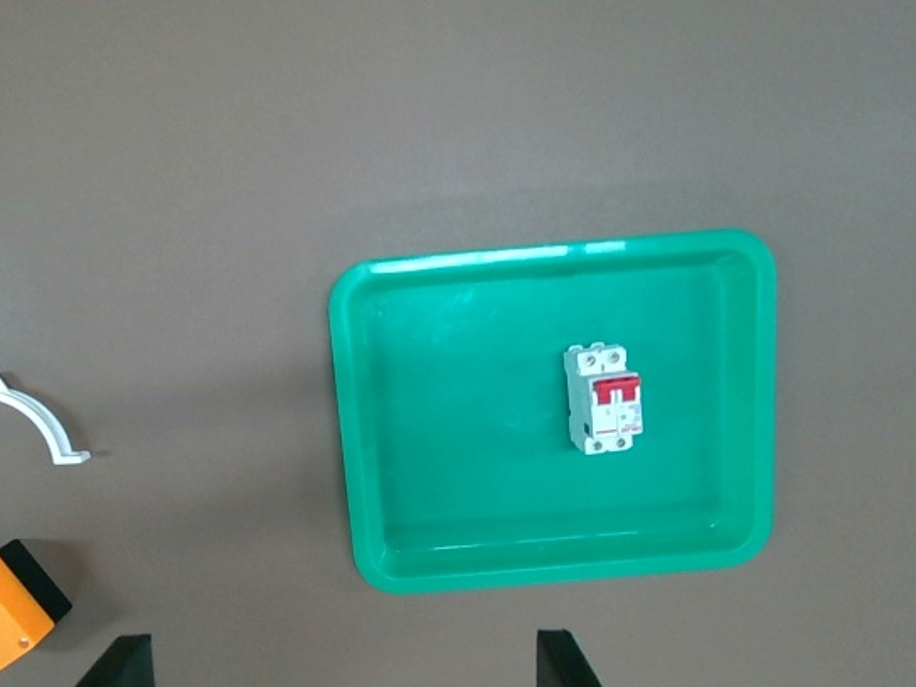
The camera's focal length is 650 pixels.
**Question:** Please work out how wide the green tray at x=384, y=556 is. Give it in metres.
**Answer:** 0.33 metres

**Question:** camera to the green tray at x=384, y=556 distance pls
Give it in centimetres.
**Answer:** 53 centimetres

